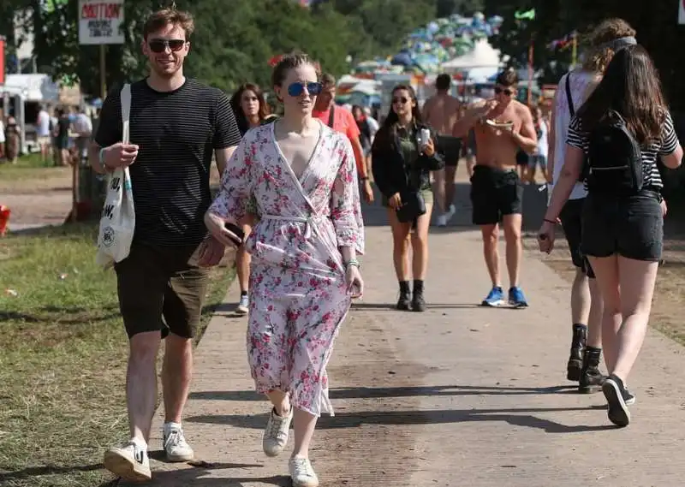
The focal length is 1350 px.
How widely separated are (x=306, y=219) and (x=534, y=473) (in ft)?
4.84

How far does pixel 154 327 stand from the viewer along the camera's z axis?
562 centimetres

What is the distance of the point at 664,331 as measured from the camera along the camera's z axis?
9.45m

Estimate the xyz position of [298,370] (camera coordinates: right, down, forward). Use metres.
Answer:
(-0.18, 0.51, 5.39)

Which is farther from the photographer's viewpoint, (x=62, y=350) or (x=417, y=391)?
(x=62, y=350)

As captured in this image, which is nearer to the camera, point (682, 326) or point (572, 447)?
point (572, 447)

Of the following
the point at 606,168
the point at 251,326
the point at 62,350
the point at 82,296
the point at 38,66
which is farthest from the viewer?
the point at 38,66

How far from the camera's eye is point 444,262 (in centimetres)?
1327

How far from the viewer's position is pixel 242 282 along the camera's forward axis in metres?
10.2

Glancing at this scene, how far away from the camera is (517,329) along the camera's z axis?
9.48 meters

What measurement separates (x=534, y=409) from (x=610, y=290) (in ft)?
2.55

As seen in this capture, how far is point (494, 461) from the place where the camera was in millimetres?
5938

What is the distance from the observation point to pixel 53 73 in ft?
74.7

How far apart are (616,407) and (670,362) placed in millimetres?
1941

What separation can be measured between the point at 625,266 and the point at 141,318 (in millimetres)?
2388

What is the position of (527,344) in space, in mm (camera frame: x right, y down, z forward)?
(1223, 667, 8891)

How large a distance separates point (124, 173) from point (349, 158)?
0.92 meters

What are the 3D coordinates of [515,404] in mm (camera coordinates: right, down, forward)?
(909, 848, 7102)

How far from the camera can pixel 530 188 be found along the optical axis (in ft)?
79.9

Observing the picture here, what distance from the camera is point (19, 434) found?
6531mm

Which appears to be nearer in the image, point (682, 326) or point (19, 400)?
point (19, 400)

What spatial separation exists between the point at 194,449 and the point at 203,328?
3577mm

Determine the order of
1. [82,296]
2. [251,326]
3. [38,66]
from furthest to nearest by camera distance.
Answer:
[38,66] → [82,296] → [251,326]
